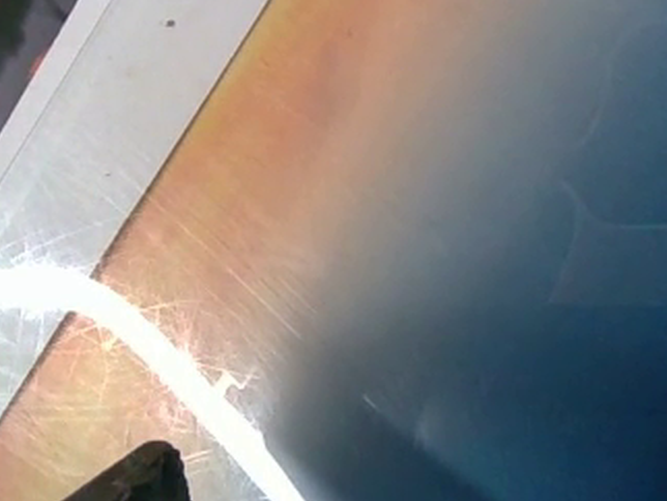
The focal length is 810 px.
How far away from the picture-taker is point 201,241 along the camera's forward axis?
114mm

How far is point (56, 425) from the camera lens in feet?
0.416

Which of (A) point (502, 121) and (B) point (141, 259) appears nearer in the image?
(A) point (502, 121)

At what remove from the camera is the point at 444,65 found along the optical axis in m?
0.100

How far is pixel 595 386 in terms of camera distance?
98mm

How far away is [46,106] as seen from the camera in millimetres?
122

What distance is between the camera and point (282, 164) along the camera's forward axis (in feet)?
0.358

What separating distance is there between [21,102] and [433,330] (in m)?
0.069

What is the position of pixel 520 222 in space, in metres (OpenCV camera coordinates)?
(0.023, -0.003, 0.098)

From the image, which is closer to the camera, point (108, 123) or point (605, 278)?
point (605, 278)

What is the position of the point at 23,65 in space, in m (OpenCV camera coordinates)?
(-0.045, -0.027, 0.122)

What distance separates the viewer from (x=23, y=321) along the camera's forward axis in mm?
127

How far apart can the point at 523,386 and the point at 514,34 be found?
1.72 inches

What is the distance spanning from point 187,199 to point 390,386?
38 millimetres

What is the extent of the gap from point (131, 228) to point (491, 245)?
0.051 metres

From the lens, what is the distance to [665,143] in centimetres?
9.1

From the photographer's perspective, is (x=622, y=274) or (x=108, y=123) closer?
(x=622, y=274)

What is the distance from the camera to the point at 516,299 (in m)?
0.100

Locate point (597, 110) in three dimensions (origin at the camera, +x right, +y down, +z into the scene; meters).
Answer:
(0.032, -0.017, 0.093)
